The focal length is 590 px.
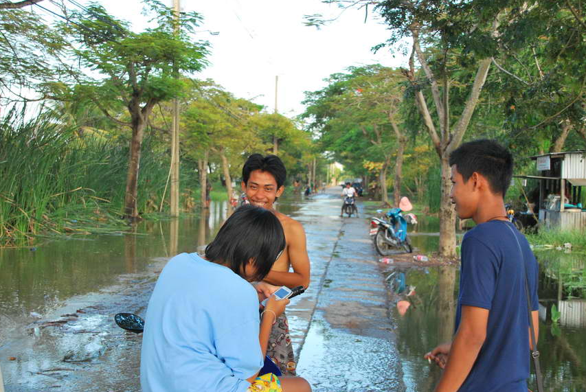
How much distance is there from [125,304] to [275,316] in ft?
14.8

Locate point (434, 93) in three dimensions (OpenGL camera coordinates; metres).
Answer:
(2.41, 1.74, -10.14)

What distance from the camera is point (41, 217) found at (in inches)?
413

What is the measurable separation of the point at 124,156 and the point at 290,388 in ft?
49.9

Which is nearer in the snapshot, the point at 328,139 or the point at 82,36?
the point at 82,36

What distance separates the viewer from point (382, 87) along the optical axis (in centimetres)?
1756

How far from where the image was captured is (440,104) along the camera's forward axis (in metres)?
10.4

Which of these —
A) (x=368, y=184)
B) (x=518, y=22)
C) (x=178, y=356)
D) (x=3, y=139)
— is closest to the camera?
(x=178, y=356)

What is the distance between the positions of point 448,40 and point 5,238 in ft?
24.9

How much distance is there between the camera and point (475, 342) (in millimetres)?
2100

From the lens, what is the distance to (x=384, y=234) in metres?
12.1

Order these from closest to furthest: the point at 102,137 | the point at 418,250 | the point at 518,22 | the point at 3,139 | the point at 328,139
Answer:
the point at 518,22 → the point at 3,139 → the point at 418,250 → the point at 102,137 → the point at 328,139

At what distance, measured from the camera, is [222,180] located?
168 feet

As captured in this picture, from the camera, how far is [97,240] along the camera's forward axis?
1163 cm

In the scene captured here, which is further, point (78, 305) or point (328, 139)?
point (328, 139)

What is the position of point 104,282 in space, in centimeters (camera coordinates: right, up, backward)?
(-246, -113, -773)

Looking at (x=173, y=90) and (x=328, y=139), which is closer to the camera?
(x=173, y=90)

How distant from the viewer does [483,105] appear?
476 inches

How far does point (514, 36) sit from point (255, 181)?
390 cm

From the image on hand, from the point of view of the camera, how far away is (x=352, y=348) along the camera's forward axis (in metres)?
5.44

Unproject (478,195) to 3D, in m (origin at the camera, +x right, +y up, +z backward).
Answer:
(0.71, 0.00, -2.27)

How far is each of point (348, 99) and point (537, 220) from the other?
368 inches

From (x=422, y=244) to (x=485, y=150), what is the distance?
12567 millimetres
